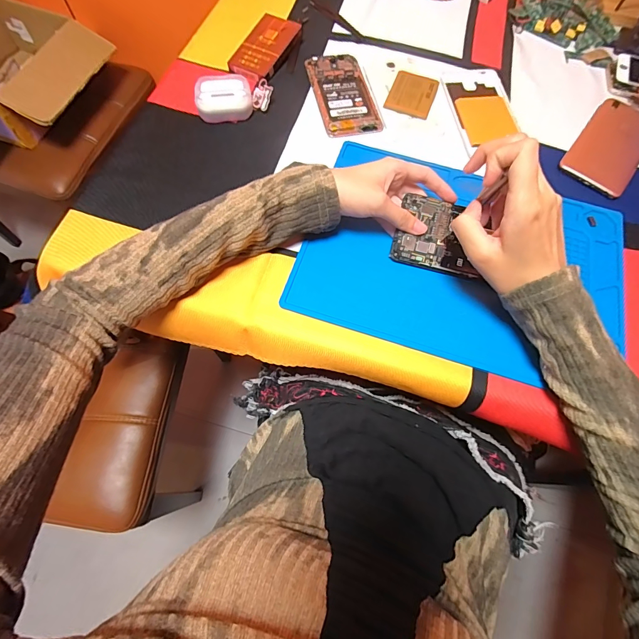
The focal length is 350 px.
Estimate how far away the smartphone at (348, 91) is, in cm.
44.8
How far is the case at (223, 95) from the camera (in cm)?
42.7
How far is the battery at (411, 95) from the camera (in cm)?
44.6
